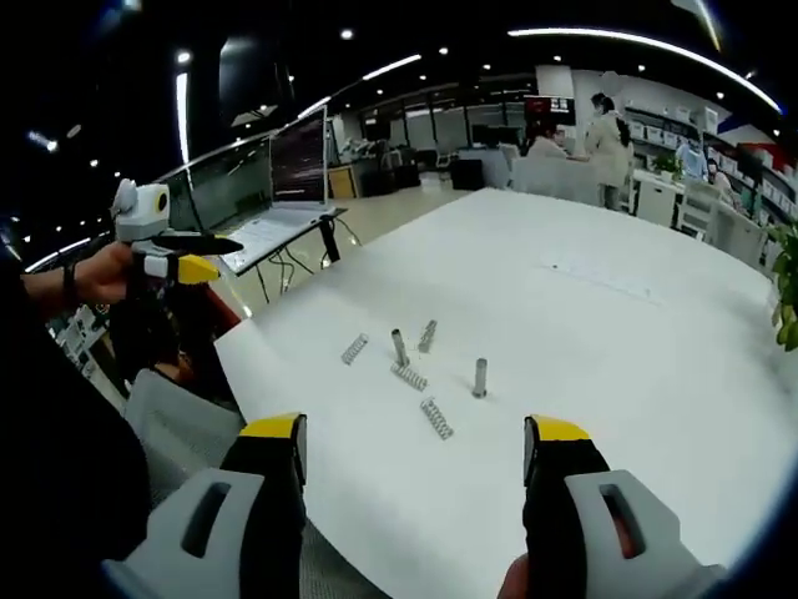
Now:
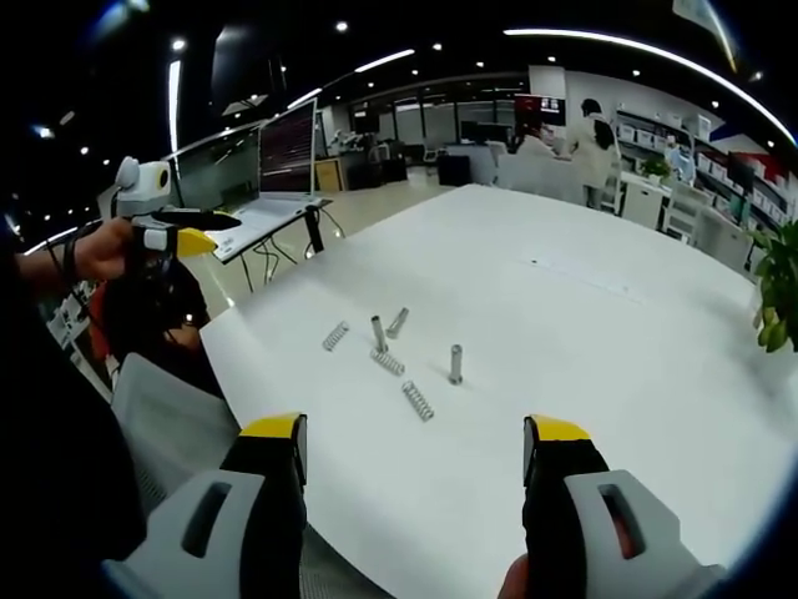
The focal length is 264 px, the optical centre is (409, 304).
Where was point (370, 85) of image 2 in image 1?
[379, 92]
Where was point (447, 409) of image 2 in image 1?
[469, 424]
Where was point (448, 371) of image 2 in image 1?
[472, 385]
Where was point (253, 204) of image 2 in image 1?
[267, 214]
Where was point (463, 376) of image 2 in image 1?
[487, 390]
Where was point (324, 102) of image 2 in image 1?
[334, 111]
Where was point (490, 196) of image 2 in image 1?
[506, 200]
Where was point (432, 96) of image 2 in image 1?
[441, 101]
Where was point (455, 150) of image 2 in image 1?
[468, 154]
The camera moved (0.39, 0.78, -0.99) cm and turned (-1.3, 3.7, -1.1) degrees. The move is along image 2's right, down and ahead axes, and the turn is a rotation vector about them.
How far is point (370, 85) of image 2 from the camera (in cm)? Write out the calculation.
Same point in image 1: (379, 92)
Lens distortion: too large to triangulate
Estimated depth ≈ 443.2 cm
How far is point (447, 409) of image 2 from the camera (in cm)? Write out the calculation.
Same point in image 1: (469, 424)
Lens distortion: too large to triangulate
Estimated depth ≈ 28.3 cm
